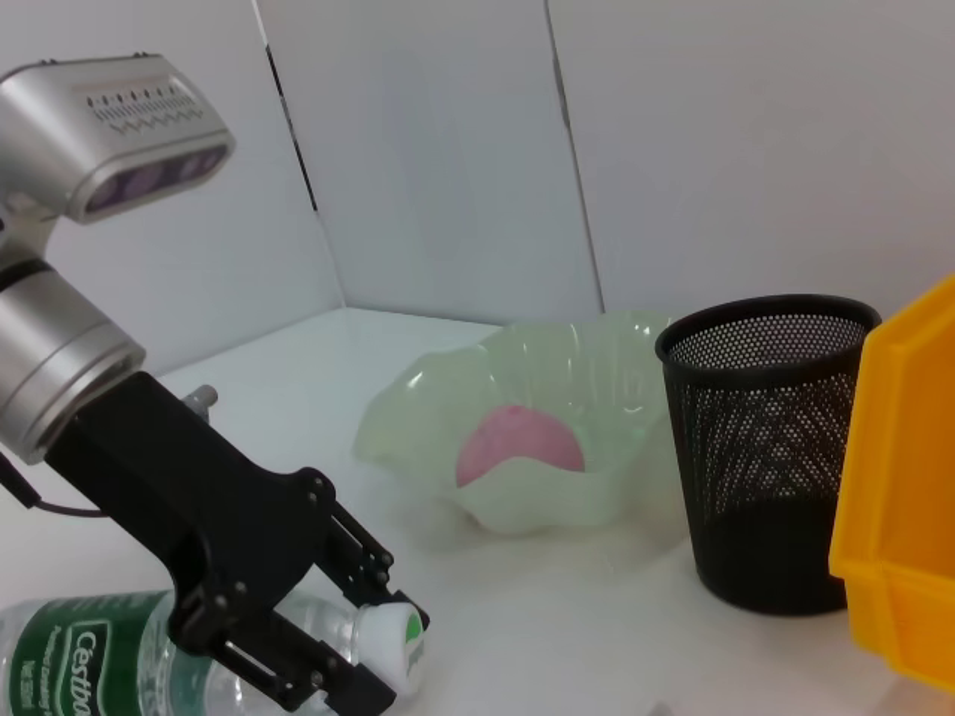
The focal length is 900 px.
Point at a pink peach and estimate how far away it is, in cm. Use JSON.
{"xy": [514, 445], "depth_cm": 45.3}
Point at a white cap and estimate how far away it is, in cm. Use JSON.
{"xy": [399, 637], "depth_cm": 33.7}
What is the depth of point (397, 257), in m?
0.901
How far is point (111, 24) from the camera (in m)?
0.823
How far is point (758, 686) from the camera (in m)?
0.320
